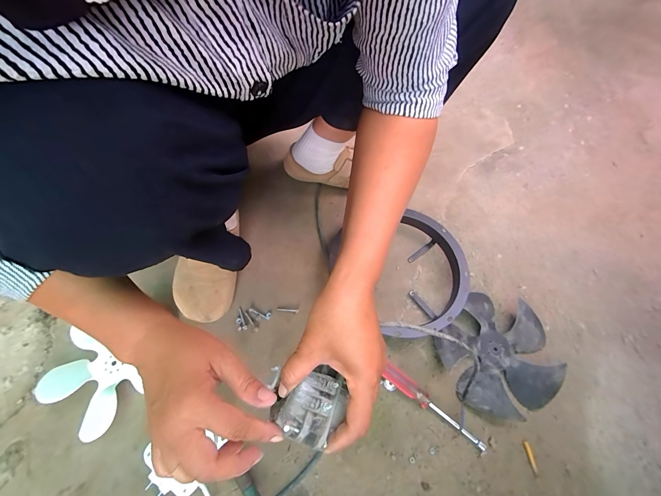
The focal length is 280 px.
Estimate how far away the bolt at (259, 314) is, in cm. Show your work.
Edges: (247, 310), (271, 315)
True span ≈ 4.2 cm
Apparent span = √((271 − 247)² + (315 − 310)²) = 25 px
Distance from the camera = focal length × true span ÷ apparent span = 280 × 4.2 ÷ 25 = 47.0 cm
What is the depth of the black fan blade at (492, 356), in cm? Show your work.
Edges: (469, 293), (538, 409)
True span ≈ 22.0 cm
Apparent span = √((538 − 469)² + (409 − 293)²) = 135 px
Distance from the camera = focal length × true span ÷ apparent span = 280 × 22.0 ÷ 135 = 45.6 cm
